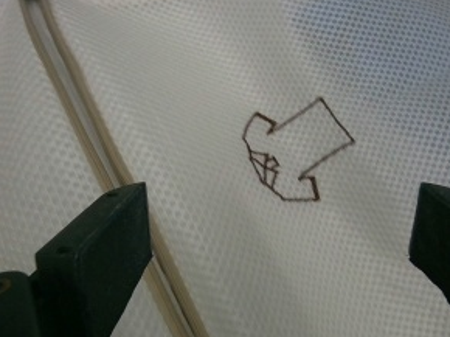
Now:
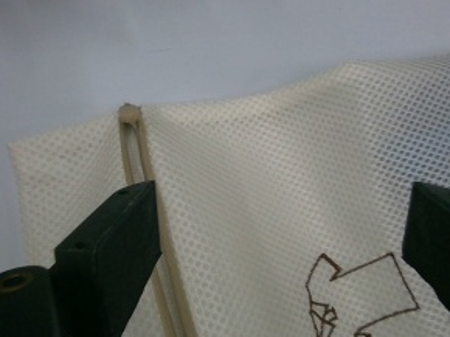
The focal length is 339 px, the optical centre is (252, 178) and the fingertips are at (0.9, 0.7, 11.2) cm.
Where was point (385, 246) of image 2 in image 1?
[313, 92]
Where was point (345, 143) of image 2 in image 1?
[260, 9]
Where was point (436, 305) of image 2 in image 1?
[369, 136]
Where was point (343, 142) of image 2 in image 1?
[259, 8]
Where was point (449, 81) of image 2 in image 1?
out of view
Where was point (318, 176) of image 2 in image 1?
[240, 43]
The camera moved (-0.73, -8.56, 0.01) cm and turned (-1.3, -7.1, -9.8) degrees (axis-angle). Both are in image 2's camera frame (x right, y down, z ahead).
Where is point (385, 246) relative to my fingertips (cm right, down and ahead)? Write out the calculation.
Same point in image 1: (313, 92)
Lens distortion: small
With the camera's turn undone = (313, 92) rotated by (1.3, 7.1, 9.8) degrees = (373, 97)
Parallax in y = 97 - 246 = -149 px
Pixels from centre = 97 - 178 = -81 px
Depth = (focal length × move down - pixels from centre × move ahead) / parallax = (339 × (-8.56) - (-81) × 0.01) / (-149) = (-2901.84 - (-0.81)) / (-149) = -2901.03 / (-149) = 19.5 cm
Right of the camera = (x - centre x) × depth / focal length = (385 - 252) × 19.5 / 339 = 7.7 cm
Down from the camera = (y - centre y) × depth / focal length = (246 - 178) × 19.5 / 339 = 3.9 cm
From the fingertips = (right, down, depth) - fingertips = (7.7, 3.9, 19.5) - (0.9, 0.7, 11.2) = (6.8, 3.2, 8.3) cm
Would closing now pinch that exact spot? no
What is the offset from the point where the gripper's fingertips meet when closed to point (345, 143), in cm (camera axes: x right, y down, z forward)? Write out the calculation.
Same point in image 1: (260, 9)
Lens distortion: small
With the camera's turn undone = (260, 9) rotated by (1.3, 7.1, 9.8) degrees = (333, 4)
Parallax in y = 4 - 143 = -139 px
Pixels from centre = 4 - 178 = -174 px
Depth = (focal length × move down - pixels from centre × move ahead) / parallax = (339 × (-8.56) - (-174) × 0.01) / (-139) = (-2901.84 - (-1.74)) / (-139) = -2900.1 / (-139) = 20.9 cm
Right of the camera = (x - centre x) × depth / focal length = (345 - 252) × 20.9 / 339 = 5.7 cm
Down from the camera = (y - centre y) × depth / focal length = (143 - 178) × 20.9 / 339 = -2.2 cm
From the fingertips = (right, down, depth) - fingertips = (5.7, -2.2, 20.9) - (0.9, 0.7, 11.2) = (4.8, -2.9, 9.7) cm
Would closing now pinch that exact spot? no
